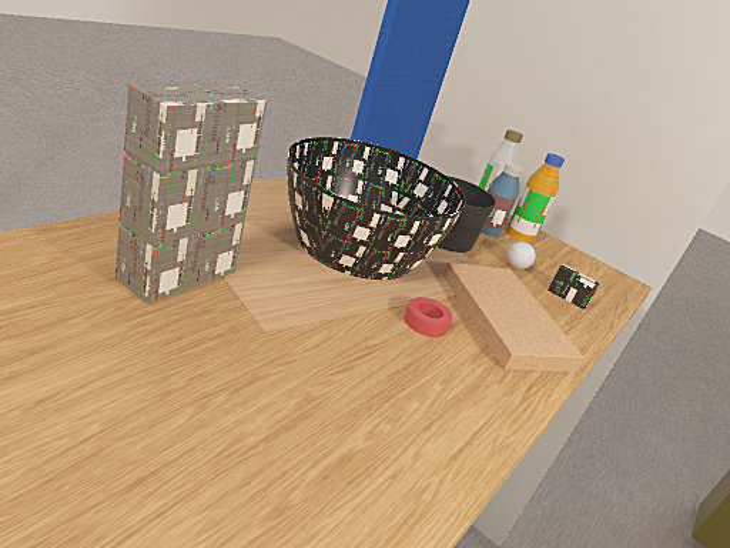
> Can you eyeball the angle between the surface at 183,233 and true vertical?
~0 deg
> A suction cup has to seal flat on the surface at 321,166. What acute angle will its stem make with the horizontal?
~16 deg
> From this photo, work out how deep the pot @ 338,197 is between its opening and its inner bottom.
~11.0 cm
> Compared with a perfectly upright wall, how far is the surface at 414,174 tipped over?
~10 deg
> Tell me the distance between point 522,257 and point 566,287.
~7.9 cm
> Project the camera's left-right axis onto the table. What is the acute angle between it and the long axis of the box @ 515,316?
~75 deg
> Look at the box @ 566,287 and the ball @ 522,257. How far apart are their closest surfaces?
~4.2 cm
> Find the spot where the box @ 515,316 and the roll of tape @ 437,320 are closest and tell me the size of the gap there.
~4.1 cm
